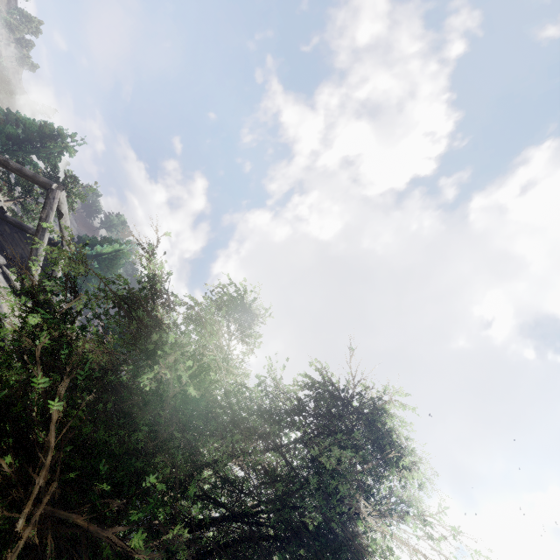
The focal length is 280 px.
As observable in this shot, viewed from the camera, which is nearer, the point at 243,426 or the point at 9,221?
the point at 243,426

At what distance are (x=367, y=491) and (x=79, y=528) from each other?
10.9ft

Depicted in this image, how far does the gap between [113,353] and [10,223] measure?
1791 cm

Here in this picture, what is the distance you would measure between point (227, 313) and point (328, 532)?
11.0 feet

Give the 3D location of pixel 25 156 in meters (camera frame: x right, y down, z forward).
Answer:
(-22.64, -11.03, 24.94)

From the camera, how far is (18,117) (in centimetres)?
2369

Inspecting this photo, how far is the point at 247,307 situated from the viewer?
5.41m

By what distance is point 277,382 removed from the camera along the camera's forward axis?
150 inches

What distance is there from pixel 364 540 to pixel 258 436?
162 cm

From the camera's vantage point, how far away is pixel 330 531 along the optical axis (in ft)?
8.72

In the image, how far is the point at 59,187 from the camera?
12.3 meters

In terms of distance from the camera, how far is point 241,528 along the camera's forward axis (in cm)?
335

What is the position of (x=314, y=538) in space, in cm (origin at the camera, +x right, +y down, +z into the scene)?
(33, 247, 267)

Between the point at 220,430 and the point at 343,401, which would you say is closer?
the point at 220,430

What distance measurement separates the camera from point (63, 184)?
20.7m

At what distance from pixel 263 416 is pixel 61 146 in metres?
33.6

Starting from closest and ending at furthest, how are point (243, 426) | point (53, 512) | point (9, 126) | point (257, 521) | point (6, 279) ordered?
point (53, 512)
point (257, 521)
point (243, 426)
point (6, 279)
point (9, 126)

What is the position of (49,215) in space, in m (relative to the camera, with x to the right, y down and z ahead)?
(-9.44, -2.63, 11.47)

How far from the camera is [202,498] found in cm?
314

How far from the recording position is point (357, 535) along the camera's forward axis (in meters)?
2.48

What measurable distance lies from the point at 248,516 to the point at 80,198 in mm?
25450

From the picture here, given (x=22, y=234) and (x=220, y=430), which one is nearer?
(x=220, y=430)

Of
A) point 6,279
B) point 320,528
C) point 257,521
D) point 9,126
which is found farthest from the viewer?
point 9,126
